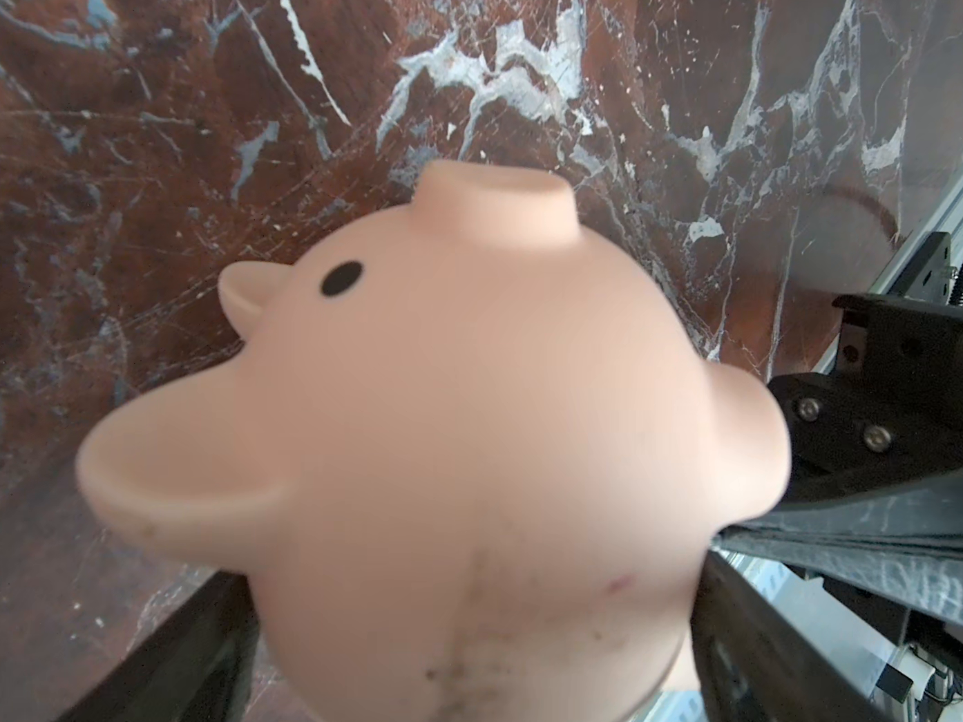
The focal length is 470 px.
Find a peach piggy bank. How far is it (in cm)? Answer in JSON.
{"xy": [465, 459], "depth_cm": 6.2}
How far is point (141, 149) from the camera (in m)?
0.110
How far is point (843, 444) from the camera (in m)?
0.144
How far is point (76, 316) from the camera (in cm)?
10.9
